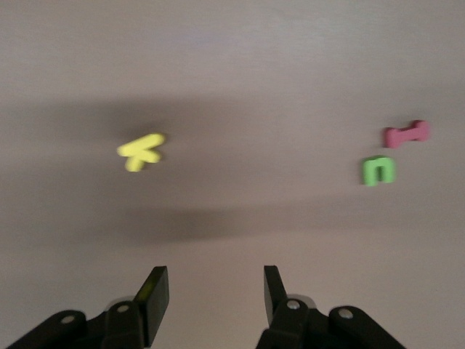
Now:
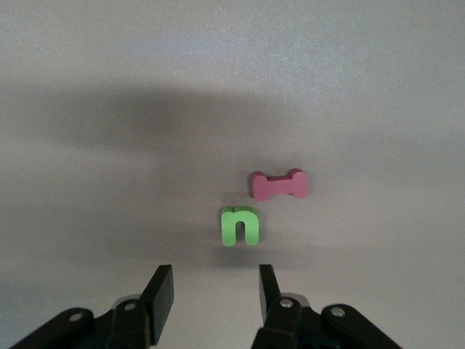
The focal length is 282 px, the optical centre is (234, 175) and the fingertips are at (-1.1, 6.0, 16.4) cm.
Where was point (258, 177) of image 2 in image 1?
[389, 131]
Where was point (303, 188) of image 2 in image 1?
[426, 133]
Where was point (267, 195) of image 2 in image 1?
[398, 143]
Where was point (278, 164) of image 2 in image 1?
[403, 119]
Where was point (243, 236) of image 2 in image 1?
[382, 176]
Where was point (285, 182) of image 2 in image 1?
[410, 131]
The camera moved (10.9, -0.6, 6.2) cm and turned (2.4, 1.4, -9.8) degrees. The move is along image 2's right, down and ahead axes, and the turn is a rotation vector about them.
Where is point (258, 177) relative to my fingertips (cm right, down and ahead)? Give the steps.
Same point in image 1: (389, 131)
Lens distortion: small
Without the rotation = (389, 131) rotated by (-2.4, -1.4, 9.8) degrees = (384, 169)
Disparity in x = 384 − 258 = 126 px
Pixels from centre = 384 − 234 = 150 px
Depth = (focal length × move right − pixels from centre × move ahead) ÷ disparity = (282 × 10.9 − 150 × 6.2) ÷ 126 = (3073.8 − 930) ÷ 126 = 2143.8 ÷ 126 = 17.0 cm
Right of the camera = (x − centre x) × depth ÷ focal length = (258 − 234) × 17.0 ÷ 282 = 1.4 cm
Down from the camera = (y − centre y) × depth ÷ focal length = (177 − 175) × 17.0 ÷ 282 = 0.1 cm
From the fingertips = (right, down, depth) − fingertips = (1.4, 0.1, 17.0) − (-1.1, 6.0, 16.4) = (2.5, -5.9, 0.6) cm
Between the fingers? no
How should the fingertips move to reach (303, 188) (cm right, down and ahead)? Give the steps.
Same point in image 1: (426, 133)
Lens distortion: small
Without the rotation = (426, 133) rotated by (-2.4, -1.4, 9.8) degrees = (419, 178)
Disparity in x = 419 − 303 = 116 px
Pixels from centre = 419 − 234 = 185 px
Depth = (focal length × move right − pixels from centre × move ahead) ÷ disparity = (282 × 10.9 − 185 × 6.2) ÷ 116 = (3073.8 − 1147) ÷ 116 = 1926.8 ÷ 116 = 16.6 cm
Right of the camera = (x − centre x) × depth ÷ focal length = (303 − 234) × 16.6 ÷ 282 = 4.1 cm
Down from the camera = (y − centre y) × depth ÷ focal length = (188 − 175) × 16.6 ÷ 282 = 0.8 cm
From the fingertips = (right, down, depth) − fingertips = (4.1, 0.8, 16.6) − (-1.1, 6.0, 16.4) = (5.2, -5.2, 0.2) cm
Between the fingers? no
